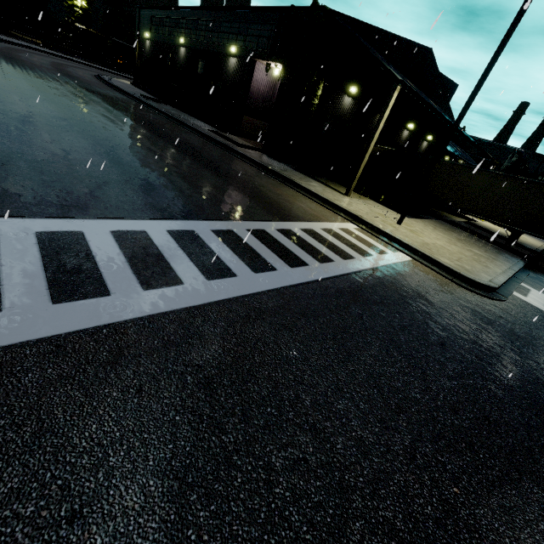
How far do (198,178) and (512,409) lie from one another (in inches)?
394

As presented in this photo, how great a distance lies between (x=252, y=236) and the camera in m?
6.88

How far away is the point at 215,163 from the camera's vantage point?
41.5ft

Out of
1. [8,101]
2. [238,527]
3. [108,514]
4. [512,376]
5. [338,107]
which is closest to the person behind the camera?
[108,514]

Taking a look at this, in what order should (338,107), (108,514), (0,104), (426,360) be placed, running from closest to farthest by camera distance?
(108,514) < (426,360) < (0,104) < (338,107)

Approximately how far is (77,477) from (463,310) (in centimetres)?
827

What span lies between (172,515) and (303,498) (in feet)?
3.59

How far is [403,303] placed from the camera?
20.8 feet

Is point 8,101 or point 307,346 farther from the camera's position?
point 8,101

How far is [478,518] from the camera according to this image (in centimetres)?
273

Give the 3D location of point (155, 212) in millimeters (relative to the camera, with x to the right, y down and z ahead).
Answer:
(-2706, -1387, 6297)

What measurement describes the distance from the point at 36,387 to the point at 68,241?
2.71 metres

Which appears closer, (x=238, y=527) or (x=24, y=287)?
(x=238, y=527)

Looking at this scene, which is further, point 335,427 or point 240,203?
point 240,203

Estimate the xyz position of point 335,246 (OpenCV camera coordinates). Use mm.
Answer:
(1906, -755, 8188)

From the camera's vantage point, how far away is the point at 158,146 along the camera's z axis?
471 inches

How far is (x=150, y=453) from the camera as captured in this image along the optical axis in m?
2.32

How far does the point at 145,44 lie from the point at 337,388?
138 ft

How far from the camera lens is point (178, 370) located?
3070 mm

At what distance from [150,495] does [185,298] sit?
2.45 m

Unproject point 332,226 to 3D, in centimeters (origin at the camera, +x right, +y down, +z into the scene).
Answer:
(223, -167, 997)

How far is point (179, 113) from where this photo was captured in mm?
24062

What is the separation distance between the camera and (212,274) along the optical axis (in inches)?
193
